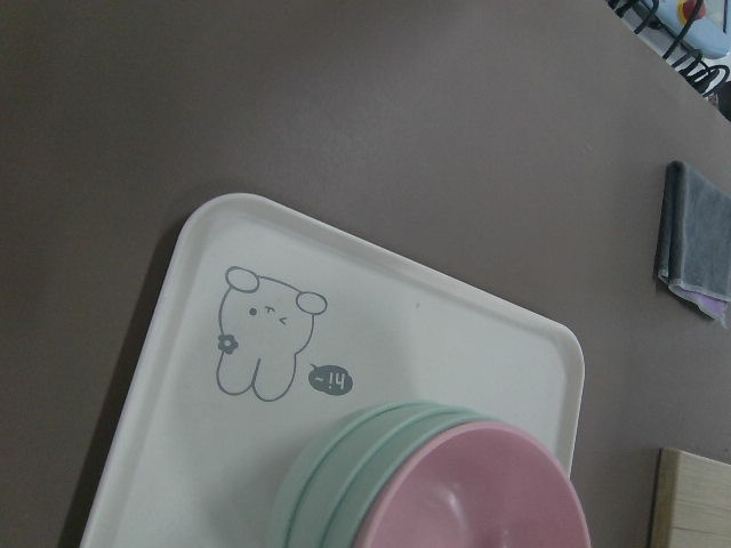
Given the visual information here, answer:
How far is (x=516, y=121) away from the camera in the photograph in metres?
0.397

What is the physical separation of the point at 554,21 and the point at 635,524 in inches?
16.57

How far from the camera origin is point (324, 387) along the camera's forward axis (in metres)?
0.298

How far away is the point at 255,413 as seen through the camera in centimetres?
27.6

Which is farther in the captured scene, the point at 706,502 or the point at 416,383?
the point at 706,502

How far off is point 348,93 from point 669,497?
1.388 feet

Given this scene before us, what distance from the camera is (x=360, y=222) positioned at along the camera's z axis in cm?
31.9

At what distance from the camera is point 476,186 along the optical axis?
0.371 meters

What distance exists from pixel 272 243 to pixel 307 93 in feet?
0.300

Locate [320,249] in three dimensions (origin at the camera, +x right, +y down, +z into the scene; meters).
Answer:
(-0.026, -0.016, 0.302)

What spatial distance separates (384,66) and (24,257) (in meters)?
0.228

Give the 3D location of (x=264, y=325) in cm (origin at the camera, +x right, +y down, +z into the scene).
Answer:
(-5.4, 2.6, 28.1)

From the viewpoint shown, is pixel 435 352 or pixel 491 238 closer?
pixel 435 352

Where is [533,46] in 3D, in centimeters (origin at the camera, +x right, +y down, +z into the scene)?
(13.0, -17.9, 41.2)

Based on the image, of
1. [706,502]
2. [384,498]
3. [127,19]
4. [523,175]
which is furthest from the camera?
[706,502]

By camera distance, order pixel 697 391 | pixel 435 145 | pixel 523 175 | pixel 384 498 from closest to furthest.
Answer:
pixel 384 498, pixel 435 145, pixel 523 175, pixel 697 391

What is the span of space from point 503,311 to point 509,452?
0.143 m

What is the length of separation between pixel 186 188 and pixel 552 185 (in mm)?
279

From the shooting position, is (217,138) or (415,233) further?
(415,233)

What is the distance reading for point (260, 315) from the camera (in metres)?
0.281

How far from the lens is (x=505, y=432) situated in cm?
23.3

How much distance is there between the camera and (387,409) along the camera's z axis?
0.830ft

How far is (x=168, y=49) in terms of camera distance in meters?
0.266
